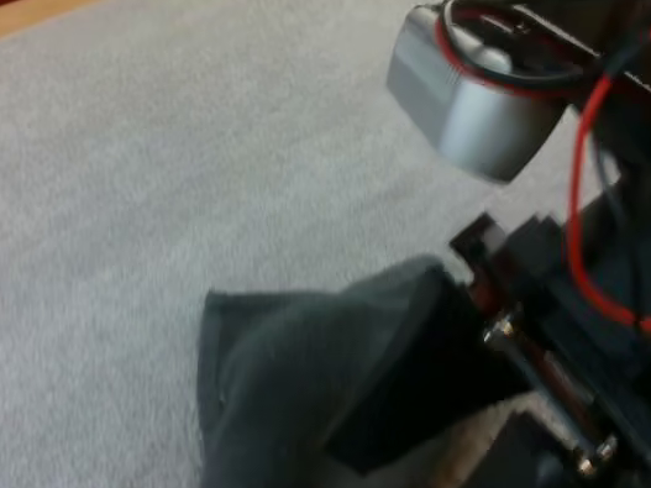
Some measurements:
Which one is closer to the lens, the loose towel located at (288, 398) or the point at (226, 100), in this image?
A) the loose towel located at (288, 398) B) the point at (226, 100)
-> A) the loose towel located at (288, 398)
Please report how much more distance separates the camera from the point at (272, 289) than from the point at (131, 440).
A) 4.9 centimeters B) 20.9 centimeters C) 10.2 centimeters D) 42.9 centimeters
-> A) 4.9 centimeters
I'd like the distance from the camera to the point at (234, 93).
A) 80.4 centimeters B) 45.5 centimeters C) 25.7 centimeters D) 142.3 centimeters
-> B) 45.5 centimeters
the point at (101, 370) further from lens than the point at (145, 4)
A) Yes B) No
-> B) No
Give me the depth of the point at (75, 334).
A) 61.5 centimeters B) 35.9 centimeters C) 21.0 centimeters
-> B) 35.9 centimeters
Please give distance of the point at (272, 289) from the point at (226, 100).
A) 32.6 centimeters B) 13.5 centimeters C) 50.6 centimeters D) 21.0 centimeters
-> B) 13.5 centimeters
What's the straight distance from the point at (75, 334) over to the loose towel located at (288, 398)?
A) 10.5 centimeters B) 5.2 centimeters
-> A) 10.5 centimeters
